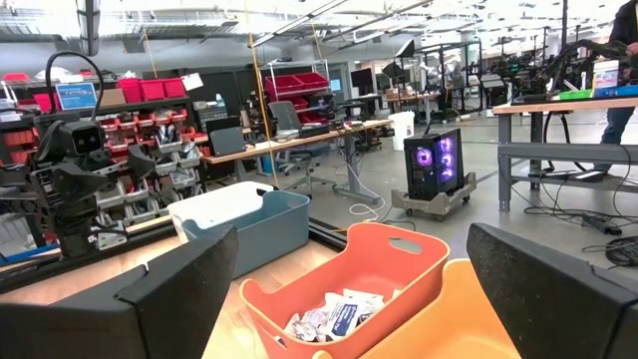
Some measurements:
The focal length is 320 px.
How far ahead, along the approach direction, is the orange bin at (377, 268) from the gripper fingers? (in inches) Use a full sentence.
The approach-axis offset between the TCP and the orange bin at (377, 268) is 10.8 in.
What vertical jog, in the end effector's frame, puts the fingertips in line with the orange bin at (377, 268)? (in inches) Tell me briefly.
The gripper should go 8.3 in down.
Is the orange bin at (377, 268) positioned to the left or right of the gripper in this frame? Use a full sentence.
To grasp the orange bin at (377, 268), the jaws have to slide right.
